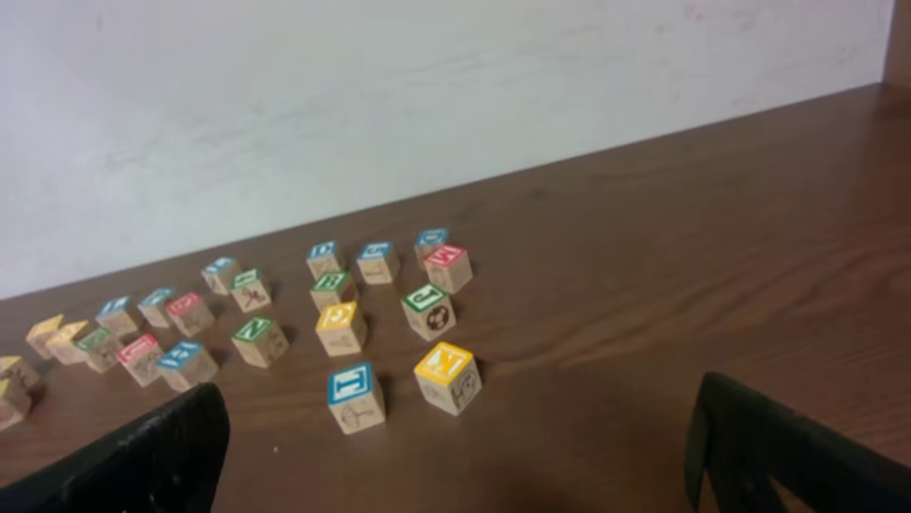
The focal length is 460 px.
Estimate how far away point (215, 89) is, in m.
0.546
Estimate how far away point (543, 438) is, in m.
0.274
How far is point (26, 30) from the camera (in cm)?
50.8
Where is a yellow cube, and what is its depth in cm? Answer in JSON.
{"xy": [447, 374], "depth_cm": 29.4}
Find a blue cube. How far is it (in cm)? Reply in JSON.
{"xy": [353, 395], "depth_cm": 29.8}
